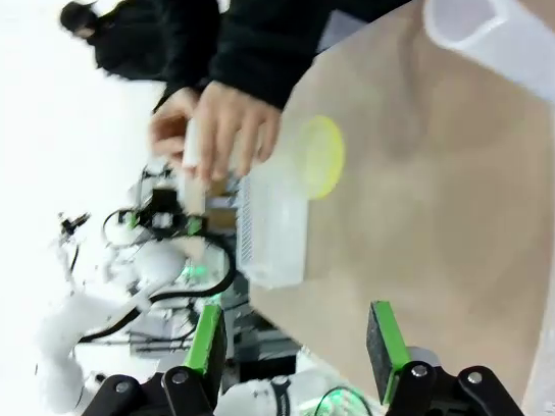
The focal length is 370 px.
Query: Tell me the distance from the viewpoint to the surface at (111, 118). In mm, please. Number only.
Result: 3814
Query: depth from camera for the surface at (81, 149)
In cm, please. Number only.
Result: 371.2
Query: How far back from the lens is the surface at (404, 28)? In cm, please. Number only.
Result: 46.6
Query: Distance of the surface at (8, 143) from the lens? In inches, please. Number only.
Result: 131.4
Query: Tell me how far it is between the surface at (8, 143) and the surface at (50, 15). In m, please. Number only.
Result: 1.551
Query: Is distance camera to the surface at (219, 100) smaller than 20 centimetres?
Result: no
